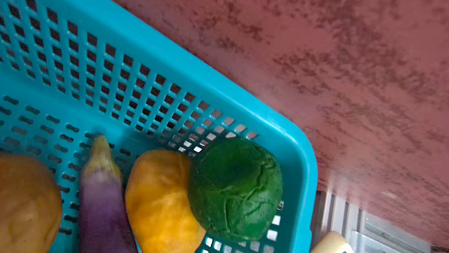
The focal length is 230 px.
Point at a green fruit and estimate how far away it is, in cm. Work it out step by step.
Pixel: (235, 185)
Opposite edges: (189, 180), (281, 198)
Size in pixels = √((281 - 189)² + (198 - 180)²) = 94 px
Actual size ≈ 6.1 cm
Distance = focal length × actual size / size in pixels = 230 × 6.1 / 94 = 14.9 cm
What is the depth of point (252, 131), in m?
0.17
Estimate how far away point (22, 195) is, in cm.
13.6
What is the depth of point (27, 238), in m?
0.13
